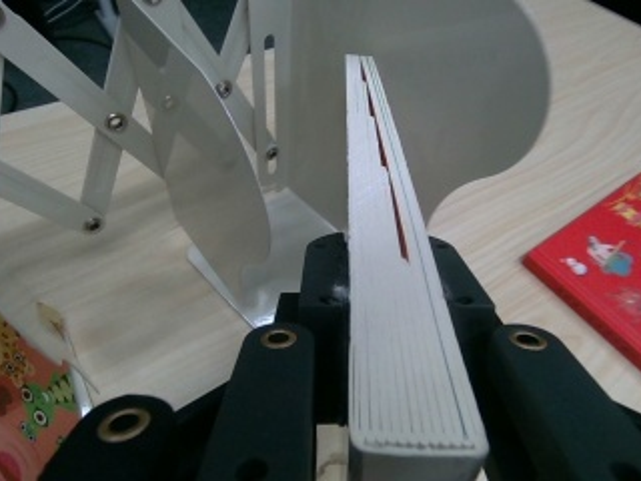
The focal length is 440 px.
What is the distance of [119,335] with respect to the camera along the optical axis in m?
0.23

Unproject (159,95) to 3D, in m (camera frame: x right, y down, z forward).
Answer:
(-0.063, -0.057, 0.170)

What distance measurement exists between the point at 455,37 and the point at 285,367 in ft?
0.47

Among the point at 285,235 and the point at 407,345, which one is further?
the point at 285,235

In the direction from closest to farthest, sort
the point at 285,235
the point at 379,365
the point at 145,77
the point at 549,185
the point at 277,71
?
the point at 379,365, the point at 145,77, the point at 277,71, the point at 285,235, the point at 549,185

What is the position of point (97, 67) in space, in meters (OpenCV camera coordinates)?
(-0.788, -0.613, 1.552)

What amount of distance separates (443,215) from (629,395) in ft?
0.50

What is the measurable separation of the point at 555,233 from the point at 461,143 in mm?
169

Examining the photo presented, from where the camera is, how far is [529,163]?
354mm

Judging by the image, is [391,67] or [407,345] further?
[391,67]

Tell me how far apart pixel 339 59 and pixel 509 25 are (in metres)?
0.09

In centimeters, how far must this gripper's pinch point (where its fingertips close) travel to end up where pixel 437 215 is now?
20.8

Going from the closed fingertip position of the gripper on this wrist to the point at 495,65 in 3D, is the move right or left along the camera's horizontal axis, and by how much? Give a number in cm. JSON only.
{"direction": "right", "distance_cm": 4.8}

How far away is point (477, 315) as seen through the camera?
7.8 centimetres

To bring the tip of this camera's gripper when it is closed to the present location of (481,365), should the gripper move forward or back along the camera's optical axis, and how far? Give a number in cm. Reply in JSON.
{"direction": "back", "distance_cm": 3.5}

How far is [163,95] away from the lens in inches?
6.54

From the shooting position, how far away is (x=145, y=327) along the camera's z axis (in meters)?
0.24

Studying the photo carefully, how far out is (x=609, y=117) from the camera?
40.8 centimetres

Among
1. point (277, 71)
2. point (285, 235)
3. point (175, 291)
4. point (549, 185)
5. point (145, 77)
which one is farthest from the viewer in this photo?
point (549, 185)

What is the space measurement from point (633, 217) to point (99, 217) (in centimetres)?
35.0

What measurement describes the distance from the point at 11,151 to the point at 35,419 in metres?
0.22

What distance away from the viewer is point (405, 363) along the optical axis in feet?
0.21

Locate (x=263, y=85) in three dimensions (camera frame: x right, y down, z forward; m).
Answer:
(-0.031, -0.084, 0.234)

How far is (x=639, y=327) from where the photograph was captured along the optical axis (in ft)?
0.81

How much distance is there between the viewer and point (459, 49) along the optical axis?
0.16 m

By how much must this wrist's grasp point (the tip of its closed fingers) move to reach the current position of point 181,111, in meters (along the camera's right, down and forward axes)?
(-0.065, -0.053, 0.046)
